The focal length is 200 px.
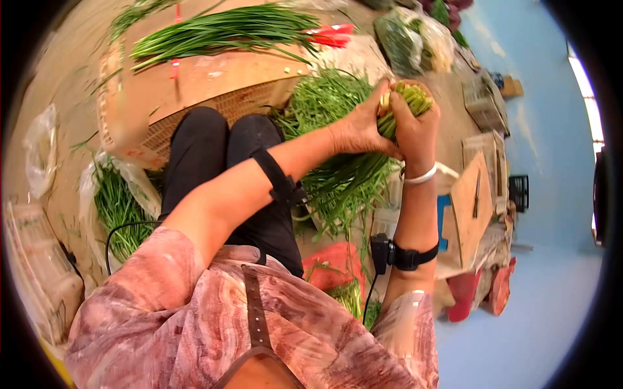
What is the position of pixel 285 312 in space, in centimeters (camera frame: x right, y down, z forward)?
(-2.4, 13.4, 20.1)

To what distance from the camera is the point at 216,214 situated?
0.215 m

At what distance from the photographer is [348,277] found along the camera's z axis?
0.926m

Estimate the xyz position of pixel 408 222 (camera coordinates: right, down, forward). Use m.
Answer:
(0.151, 0.038, 0.264)

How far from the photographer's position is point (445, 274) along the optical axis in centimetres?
72.0

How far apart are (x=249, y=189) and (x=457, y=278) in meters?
1.548

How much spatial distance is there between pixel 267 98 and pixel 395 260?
565 millimetres

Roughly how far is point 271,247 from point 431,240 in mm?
292

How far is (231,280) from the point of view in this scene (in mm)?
195

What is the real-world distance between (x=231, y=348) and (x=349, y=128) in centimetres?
29.0

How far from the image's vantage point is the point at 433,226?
0.834 feet

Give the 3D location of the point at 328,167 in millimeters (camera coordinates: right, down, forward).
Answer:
(50, -64, 437)

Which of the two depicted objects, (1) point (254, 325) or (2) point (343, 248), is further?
(2) point (343, 248)

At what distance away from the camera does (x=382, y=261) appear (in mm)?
305

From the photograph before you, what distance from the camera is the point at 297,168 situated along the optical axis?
26.0 cm

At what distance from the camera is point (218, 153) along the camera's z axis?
369 mm

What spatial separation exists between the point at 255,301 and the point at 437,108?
31.7 cm

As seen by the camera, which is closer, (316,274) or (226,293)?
(226,293)

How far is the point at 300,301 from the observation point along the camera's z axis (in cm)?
21.6

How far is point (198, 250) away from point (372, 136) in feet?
0.849

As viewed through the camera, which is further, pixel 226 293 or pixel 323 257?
pixel 323 257
